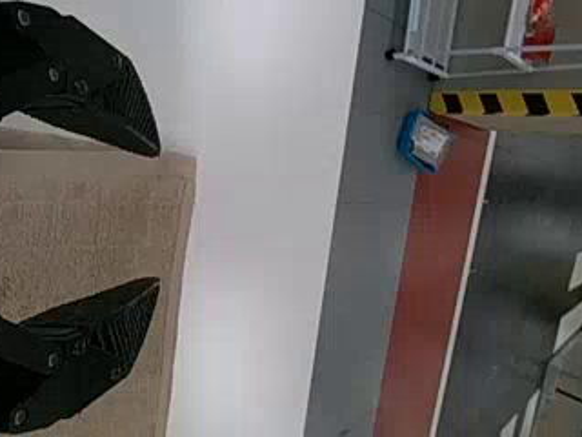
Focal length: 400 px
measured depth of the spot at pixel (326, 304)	1.76m
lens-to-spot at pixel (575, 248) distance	5.24m
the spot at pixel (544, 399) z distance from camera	5.46m
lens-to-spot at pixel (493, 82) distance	1.73m
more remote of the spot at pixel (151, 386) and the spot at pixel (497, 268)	the spot at pixel (497, 268)
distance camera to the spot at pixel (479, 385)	3.56m
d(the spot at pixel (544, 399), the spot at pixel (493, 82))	5.59m
